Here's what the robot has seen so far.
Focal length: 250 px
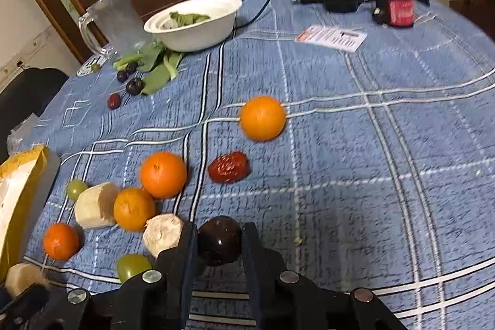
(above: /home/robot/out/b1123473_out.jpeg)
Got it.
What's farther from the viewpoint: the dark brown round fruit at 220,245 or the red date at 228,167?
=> The red date.
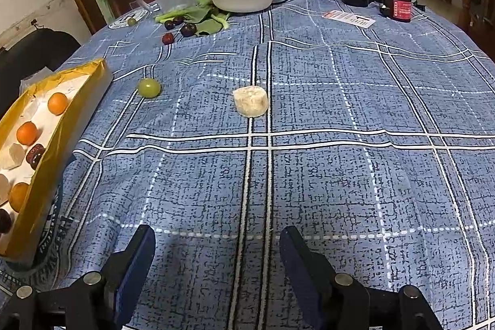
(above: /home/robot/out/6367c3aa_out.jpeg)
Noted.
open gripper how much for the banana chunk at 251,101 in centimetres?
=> 2.9 centimeters.
